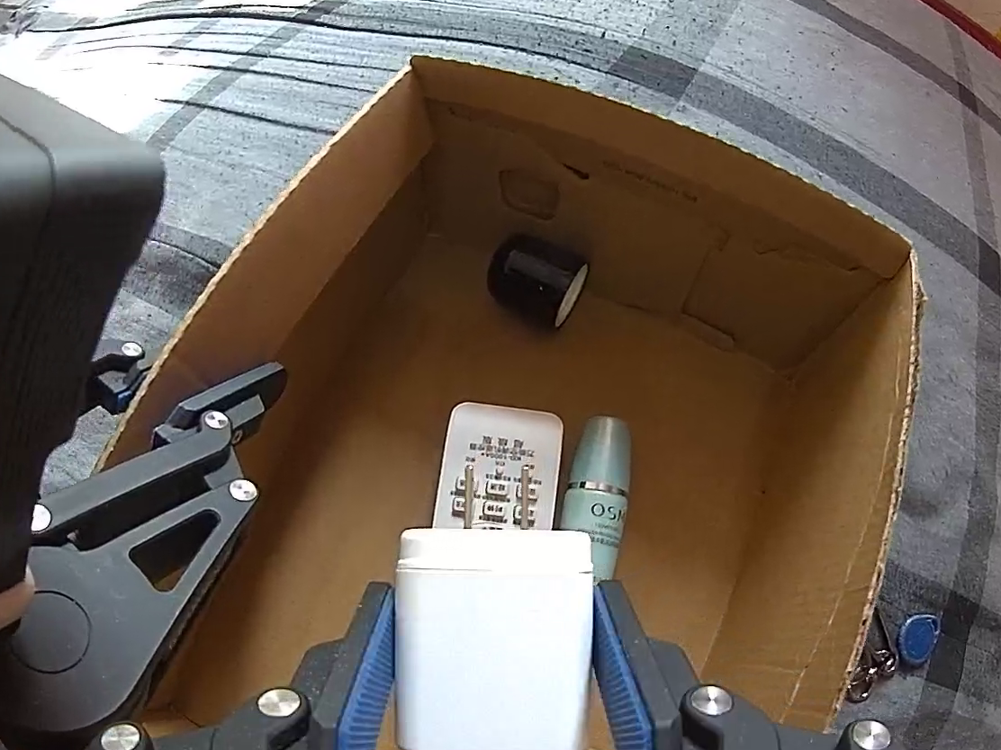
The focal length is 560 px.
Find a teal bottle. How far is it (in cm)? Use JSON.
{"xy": [601, 478], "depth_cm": 21.8}
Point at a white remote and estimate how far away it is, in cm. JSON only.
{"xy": [507, 442], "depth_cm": 22.3}
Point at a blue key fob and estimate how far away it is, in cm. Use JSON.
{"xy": [916, 631], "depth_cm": 21.9}
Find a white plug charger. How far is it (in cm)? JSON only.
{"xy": [493, 658], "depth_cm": 10.5}
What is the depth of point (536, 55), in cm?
32.9
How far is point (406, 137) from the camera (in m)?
0.20
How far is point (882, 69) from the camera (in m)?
0.35
